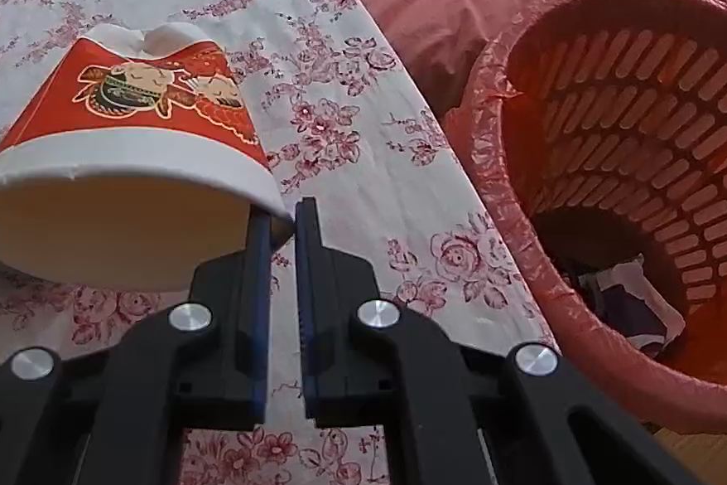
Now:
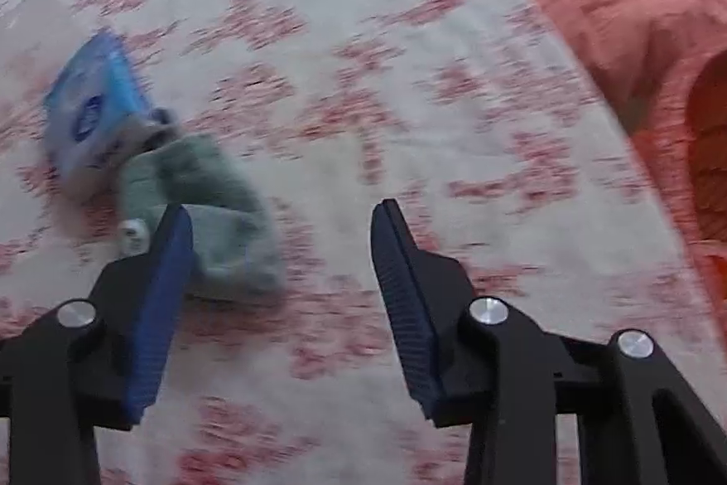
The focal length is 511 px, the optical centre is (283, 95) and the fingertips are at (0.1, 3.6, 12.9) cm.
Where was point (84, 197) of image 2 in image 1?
out of view
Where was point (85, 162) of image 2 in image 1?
out of view
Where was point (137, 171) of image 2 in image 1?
out of view
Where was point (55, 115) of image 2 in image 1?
out of view
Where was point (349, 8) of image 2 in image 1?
[165, 7]
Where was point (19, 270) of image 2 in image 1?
out of view
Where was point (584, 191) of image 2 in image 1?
[365, 156]
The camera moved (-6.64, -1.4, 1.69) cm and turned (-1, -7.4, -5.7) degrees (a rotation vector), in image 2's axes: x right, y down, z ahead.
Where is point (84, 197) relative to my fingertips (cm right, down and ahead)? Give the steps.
Same point in image 1: out of view, so can't triangulate
Estimated depth ≈ 20.9 cm
Right of the camera ≈ -8.7 cm
Down from the camera ≈ 4.5 cm
From the fingertips = (right, down, depth) - fingertips = (-8.7, 4.5, 20.9) - (0.1, 3.6, 12.9) = (-8.8, 0.9, 8.0) cm
Between the fingers? no
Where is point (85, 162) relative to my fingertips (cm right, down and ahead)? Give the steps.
Same point in image 1: out of view, so can't triangulate
Estimated depth ≈ 20.1 cm
Right of the camera ≈ -8.3 cm
Down from the camera ≈ 2.8 cm
From the fingertips = (right, down, depth) - fingertips = (-8.3, 2.8, 20.1) - (0.1, 3.6, 12.9) = (-8.4, -0.8, 7.2) cm
Between the fingers? no
